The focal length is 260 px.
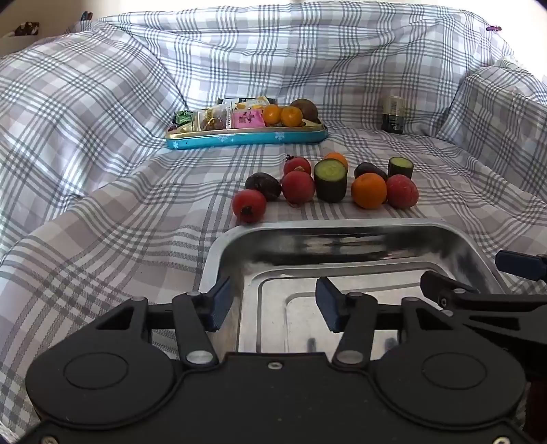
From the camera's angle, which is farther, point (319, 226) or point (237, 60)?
point (237, 60)

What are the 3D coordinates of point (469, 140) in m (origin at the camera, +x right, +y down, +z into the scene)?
(0.454, -0.195, 0.449)

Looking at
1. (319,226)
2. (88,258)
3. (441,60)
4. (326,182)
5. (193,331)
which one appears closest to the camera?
(193,331)

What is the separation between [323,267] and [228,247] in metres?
0.087

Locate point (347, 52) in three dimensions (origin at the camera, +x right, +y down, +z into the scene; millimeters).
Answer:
(165, -395, 477)

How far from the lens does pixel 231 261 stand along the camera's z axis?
211 millimetres

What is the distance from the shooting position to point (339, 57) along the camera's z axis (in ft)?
1.596

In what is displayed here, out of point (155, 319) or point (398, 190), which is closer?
point (155, 319)

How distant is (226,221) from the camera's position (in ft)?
0.831

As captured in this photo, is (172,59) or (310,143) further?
(172,59)

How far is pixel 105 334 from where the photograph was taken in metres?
0.061

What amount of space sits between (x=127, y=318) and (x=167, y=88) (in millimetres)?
601

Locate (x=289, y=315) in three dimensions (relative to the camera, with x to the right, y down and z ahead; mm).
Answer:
(10, 72, 191)

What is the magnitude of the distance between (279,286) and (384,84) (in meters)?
0.567

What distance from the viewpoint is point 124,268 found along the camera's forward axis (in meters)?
0.185

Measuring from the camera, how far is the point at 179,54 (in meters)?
0.487

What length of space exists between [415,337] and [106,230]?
24.9cm

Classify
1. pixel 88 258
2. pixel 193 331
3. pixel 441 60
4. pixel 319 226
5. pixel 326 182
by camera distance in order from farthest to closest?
pixel 441 60 > pixel 326 182 > pixel 319 226 > pixel 88 258 > pixel 193 331

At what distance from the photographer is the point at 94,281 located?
0.468 ft

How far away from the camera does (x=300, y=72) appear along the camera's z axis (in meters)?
0.520

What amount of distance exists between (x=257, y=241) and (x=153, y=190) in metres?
0.173

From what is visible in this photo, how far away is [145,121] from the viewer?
440mm

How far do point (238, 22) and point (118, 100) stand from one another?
32.8cm
